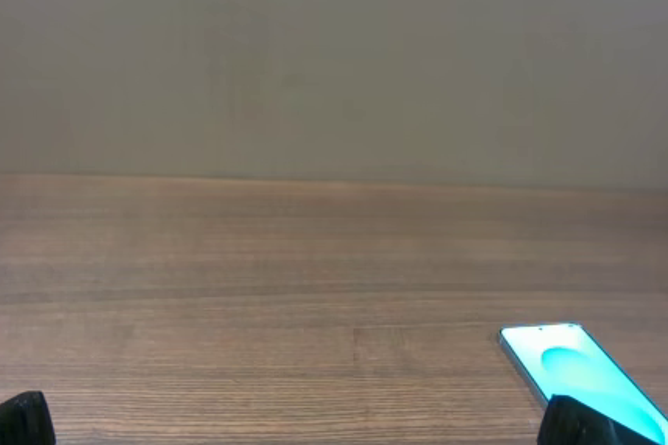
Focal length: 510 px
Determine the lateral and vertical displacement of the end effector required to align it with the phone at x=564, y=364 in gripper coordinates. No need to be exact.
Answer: 18 cm right, 16 cm down.
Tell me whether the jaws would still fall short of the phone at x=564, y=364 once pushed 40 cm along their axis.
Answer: No.
